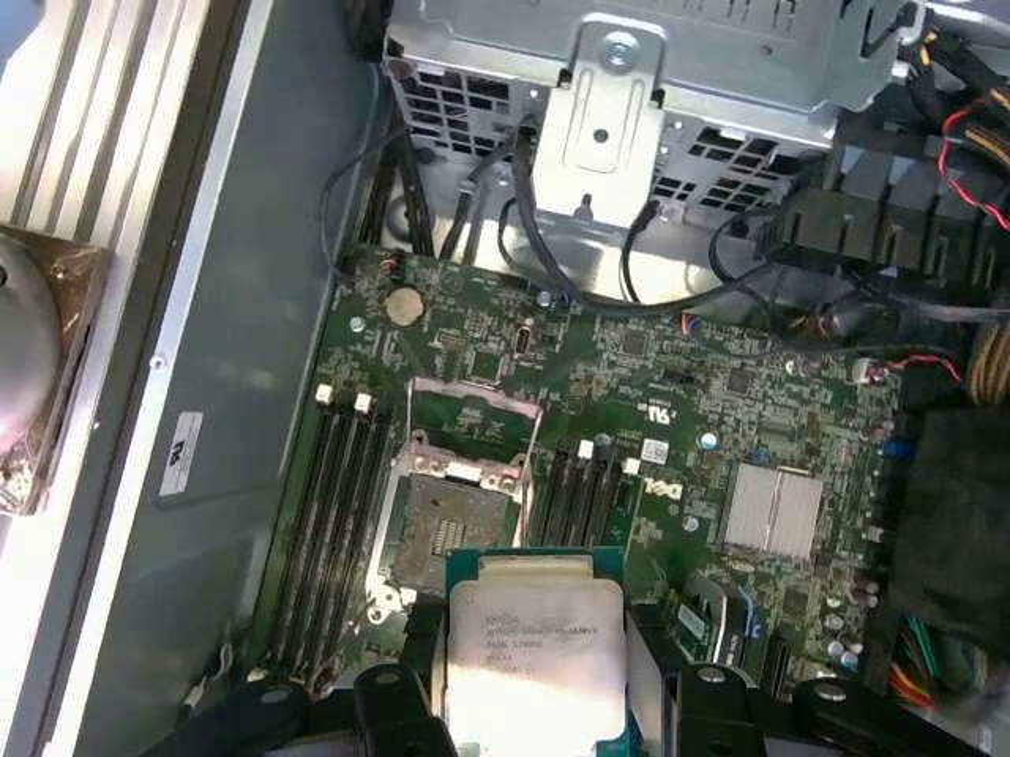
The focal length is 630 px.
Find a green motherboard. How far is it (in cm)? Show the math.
Location: (682, 432)
Edges: (294, 453), (861, 570)
Size in the image = √((861 − 294)² + (570 − 453)²) = 579 px
Physical size ≈ 30.2 cm
Distance = focal length × physical size / size in the image = 630 × 30.2 / 579 = 32.9 cm
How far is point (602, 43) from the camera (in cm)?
26.0
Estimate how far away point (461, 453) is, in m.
0.330
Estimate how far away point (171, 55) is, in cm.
37.0
